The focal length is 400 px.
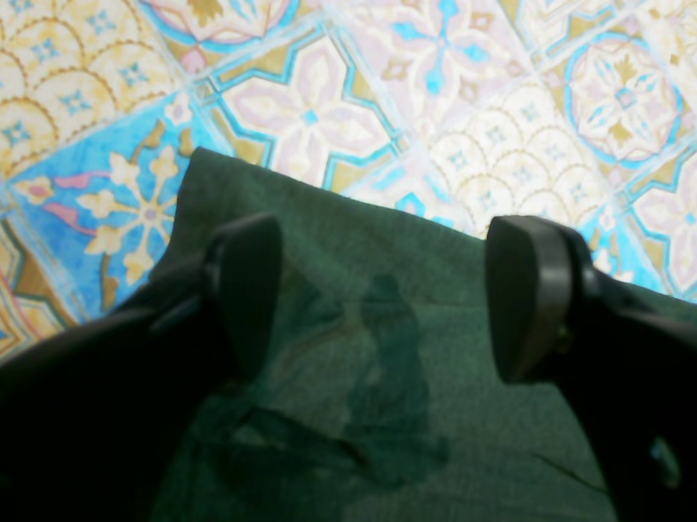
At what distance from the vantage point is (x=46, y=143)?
0.200m

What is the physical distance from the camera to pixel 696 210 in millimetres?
235

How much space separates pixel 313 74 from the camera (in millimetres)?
217

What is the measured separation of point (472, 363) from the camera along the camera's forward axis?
202 mm

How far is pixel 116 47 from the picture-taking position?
0.207m

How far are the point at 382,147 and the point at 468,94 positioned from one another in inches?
2.48

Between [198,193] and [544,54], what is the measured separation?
0.218 metres

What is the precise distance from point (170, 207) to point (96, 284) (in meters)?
0.048

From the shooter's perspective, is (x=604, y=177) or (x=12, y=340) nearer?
(x=12, y=340)

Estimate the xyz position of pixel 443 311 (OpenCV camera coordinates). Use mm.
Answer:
(51, 27, 205)

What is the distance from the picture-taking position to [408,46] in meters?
0.224

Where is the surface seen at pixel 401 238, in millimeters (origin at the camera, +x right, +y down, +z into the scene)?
(29, -12, 208)

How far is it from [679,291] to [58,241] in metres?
0.347

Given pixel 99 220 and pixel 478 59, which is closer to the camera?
pixel 99 220

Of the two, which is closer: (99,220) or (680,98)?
(99,220)

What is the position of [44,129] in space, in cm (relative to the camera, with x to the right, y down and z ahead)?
(-14.0, -6.1, 20.1)

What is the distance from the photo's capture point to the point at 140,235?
0.656 ft

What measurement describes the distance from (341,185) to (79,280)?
0.427ft

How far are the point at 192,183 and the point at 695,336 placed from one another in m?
0.196

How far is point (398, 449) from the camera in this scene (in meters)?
0.195

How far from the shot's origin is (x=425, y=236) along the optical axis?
0.208m
